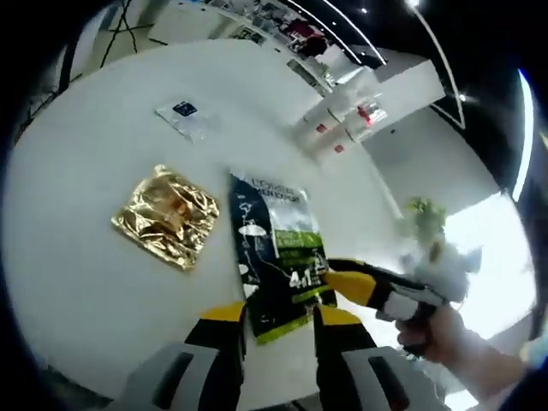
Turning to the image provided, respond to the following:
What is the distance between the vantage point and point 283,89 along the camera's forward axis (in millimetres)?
393

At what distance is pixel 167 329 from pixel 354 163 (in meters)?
0.67

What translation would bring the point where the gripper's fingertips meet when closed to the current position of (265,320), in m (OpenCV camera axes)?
(-0.011, 0.026, 0.004)

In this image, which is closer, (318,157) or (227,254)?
(227,254)

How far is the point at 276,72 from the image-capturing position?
45.5 cm

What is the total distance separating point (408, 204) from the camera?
976mm

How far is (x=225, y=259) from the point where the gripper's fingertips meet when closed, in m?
0.05

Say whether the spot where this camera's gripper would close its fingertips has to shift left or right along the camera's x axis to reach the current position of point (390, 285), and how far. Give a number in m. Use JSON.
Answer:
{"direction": "right", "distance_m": 0.106}

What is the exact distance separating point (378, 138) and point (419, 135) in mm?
821

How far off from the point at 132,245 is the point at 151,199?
0.03 metres

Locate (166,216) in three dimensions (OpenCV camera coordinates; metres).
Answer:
(-0.076, -0.005, 0.101)

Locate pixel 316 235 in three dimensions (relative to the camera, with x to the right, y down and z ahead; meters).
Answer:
(0.041, 0.015, 0.216)

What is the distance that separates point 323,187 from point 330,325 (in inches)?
9.65

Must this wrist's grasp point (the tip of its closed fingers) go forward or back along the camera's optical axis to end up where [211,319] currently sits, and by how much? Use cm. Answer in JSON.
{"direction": "back", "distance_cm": 4.4}

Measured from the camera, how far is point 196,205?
0.12 metres

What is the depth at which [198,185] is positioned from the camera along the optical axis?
0.426 ft

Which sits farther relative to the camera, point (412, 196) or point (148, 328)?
point (412, 196)

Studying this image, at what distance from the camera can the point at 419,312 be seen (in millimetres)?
125

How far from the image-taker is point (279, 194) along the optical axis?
19.7cm

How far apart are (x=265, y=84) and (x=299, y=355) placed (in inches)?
19.15

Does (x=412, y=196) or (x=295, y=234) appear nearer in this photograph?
(x=295, y=234)

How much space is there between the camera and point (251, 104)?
0.24m

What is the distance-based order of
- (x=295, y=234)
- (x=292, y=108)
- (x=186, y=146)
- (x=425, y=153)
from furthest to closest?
(x=425, y=153)
(x=292, y=108)
(x=295, y=234)
(x=186, y=146)

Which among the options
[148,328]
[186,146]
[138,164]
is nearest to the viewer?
[148,328]

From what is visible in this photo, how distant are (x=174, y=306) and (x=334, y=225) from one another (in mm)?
238

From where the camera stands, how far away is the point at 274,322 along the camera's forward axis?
13.3 cm

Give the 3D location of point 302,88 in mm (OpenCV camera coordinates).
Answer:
(81, -545, 584)
